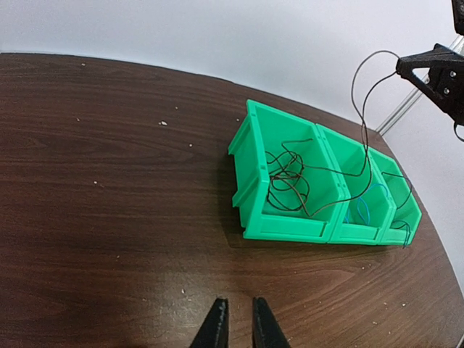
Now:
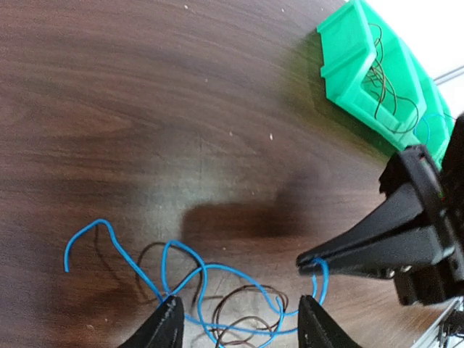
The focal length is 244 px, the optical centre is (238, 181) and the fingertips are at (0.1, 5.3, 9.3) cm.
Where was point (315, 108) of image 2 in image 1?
[228, 244]
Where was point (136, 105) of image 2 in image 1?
[68, 291]
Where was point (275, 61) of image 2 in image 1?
[181, 212]
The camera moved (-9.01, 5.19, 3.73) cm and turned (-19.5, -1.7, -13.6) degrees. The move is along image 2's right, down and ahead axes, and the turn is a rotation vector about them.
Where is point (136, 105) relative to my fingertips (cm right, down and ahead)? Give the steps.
In image 1: (68, 291)
Lens distortion: too large to triangulate
Estimated depth: about 15.3 cm
Right of the camera: about -7.0 cm
Down from the camera: about -5.2 cm
From the fingertips = (right, down, depth) - fingertips = (-7.0, -5.2, 15.3) - (0.1, 5.3, 9.3) = (-7.1, -10.5, 6.0) cm
Between the fingers? no
